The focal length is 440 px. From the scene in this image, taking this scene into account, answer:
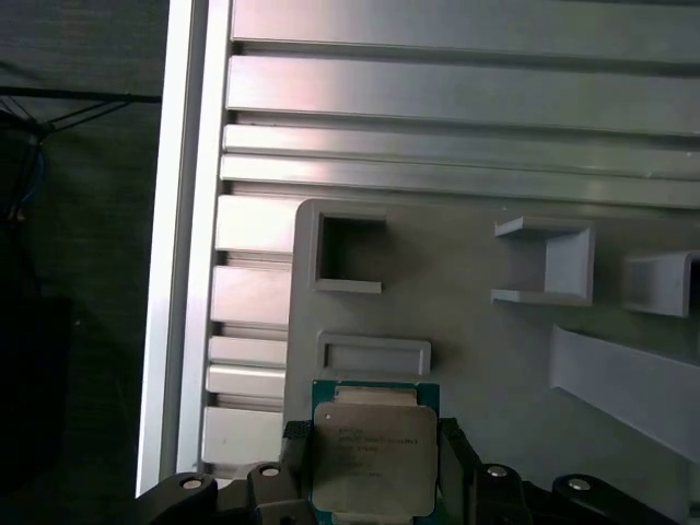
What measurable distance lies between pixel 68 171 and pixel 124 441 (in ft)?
2.352

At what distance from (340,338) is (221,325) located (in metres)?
0.072

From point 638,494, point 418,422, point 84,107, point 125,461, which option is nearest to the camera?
point 418,422

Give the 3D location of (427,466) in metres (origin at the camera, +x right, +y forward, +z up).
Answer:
(0.027, 0.147, -0.068)

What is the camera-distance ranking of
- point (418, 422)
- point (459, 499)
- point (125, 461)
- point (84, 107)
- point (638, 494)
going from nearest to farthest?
point (459, 499)
point (418, 422)
point (638, 494)
point (84, 107)
point (125, 461)

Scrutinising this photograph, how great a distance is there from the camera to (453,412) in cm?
23.0

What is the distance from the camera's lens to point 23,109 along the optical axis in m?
0.996

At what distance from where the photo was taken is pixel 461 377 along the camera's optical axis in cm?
23.1

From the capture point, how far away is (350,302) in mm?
233

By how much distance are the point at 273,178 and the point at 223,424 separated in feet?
0.462

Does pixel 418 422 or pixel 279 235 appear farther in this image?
pixel 279 235

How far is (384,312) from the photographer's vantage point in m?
0.233

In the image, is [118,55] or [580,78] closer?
[580,78]

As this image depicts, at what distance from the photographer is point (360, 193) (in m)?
0.242

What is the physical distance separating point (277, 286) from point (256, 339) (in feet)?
0.107

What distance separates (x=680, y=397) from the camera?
137 millimetres

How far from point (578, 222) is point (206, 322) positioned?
196 mm

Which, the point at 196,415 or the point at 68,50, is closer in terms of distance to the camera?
the point at 196,415

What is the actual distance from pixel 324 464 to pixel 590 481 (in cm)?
8.2

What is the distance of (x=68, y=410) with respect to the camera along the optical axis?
3.622 feet

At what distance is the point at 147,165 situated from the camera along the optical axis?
1.114 meters

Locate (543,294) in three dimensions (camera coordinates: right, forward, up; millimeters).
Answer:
(86, 192, -12)

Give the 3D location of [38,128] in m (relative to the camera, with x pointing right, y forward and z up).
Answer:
(-0.730, 1.013, 0.327)
